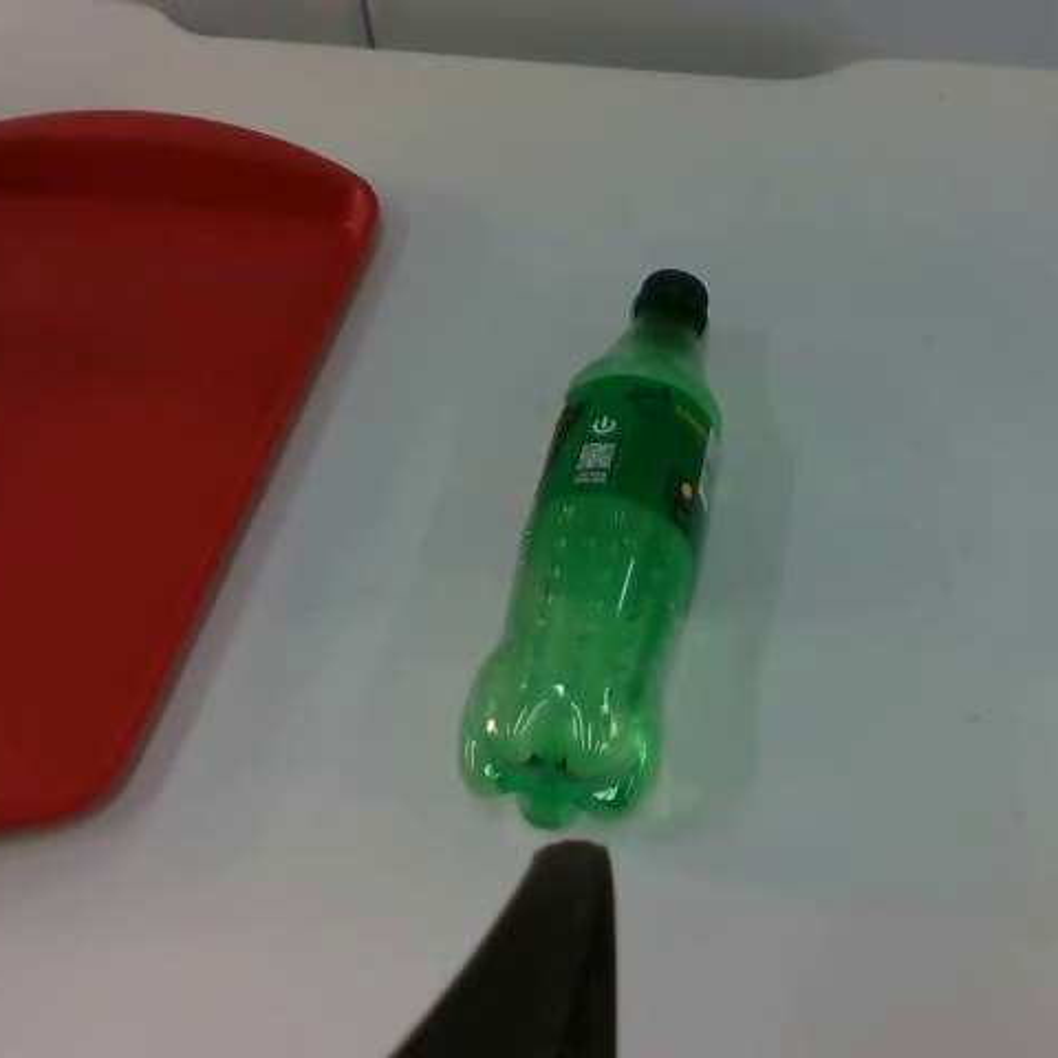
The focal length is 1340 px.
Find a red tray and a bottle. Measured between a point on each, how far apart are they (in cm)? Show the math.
Red tray: pixel (168, 263), depth ~ 62.9 cm
Bottle: pixel (558, 732), depth ~ 40.9 cm
Difference in the image plane ~ 27.6 cm
Depth difference = 62.9 - 40.9 = 22.0 cm
Distance = sqrt(difference in the image plane**2 + depth difference**2) = sqrt(27.6**2 + 22.0**2) = 35.3 cm
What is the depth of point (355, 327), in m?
0.600
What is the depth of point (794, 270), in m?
0.623
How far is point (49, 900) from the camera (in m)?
0.424
